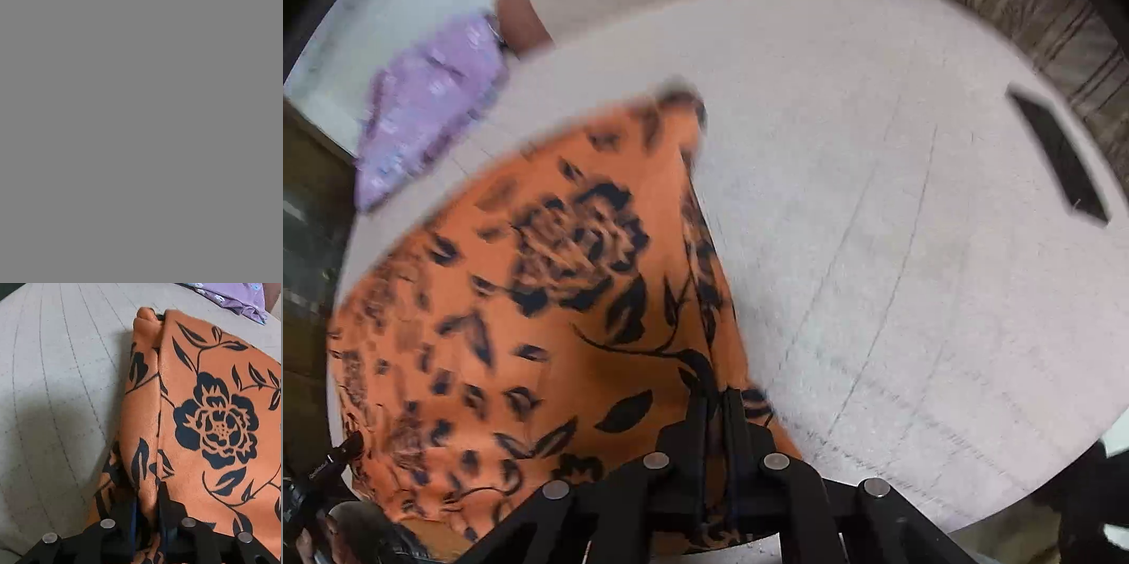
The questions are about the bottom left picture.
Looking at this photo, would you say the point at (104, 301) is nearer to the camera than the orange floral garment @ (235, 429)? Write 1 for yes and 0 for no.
0
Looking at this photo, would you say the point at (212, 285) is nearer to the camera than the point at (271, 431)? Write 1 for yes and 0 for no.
0
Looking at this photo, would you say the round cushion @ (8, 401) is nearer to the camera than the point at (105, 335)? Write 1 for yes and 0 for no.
1
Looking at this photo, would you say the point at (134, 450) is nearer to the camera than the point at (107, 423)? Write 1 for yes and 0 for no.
1
